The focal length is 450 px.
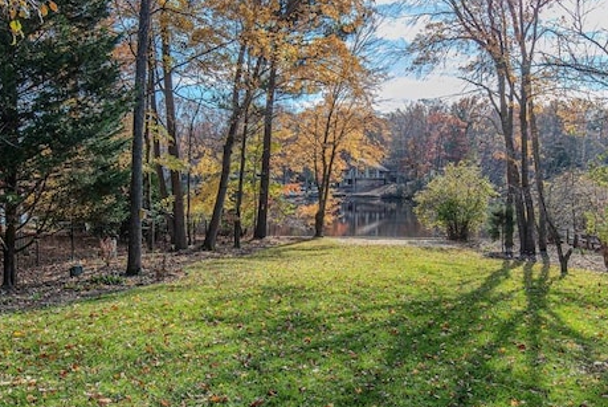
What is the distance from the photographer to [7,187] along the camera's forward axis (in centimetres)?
893

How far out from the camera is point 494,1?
1421cm

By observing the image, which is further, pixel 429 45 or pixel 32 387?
pixel 429 45

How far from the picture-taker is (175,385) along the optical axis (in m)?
4.40

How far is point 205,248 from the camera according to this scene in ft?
49.7

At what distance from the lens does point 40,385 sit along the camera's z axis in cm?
431

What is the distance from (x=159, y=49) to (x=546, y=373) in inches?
529

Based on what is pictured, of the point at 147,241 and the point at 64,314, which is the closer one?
the point at 64,314

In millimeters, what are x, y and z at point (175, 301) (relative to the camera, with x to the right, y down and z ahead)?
(-2014, 1551, 7264)

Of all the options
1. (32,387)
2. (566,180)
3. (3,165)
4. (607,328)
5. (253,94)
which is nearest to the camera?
(32,387)

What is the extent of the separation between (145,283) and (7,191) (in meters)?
3.04

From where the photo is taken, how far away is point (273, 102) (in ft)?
56.7

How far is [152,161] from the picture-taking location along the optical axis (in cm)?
1339

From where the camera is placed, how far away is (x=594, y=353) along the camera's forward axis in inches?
213

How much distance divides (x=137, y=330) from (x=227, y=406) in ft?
7.40

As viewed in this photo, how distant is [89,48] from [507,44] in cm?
1167

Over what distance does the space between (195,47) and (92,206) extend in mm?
5010

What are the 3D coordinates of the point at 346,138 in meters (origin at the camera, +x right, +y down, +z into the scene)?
(2.04, -3.06, 21.33)

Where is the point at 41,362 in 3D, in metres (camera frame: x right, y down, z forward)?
(-2.67, 1.63, 4.79)

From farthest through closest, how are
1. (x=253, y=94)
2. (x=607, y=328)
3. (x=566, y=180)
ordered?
1. (x=566, y=180)
2. (x=253, y=94)
3. (x=607, y=328)

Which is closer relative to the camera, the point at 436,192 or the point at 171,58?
the point at 171,58

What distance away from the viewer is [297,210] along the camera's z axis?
2593cm

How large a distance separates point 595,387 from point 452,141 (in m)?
50.0
